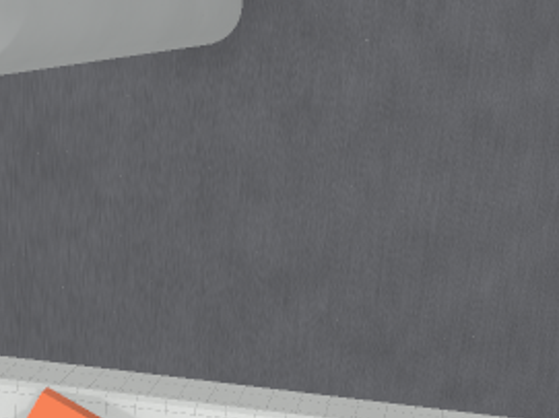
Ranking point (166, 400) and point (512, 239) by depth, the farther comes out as point (512, 239).
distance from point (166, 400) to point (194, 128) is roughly 698mm
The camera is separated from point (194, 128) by 1127mm.
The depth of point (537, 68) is 1058mm.
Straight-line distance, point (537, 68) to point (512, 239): 187mm.
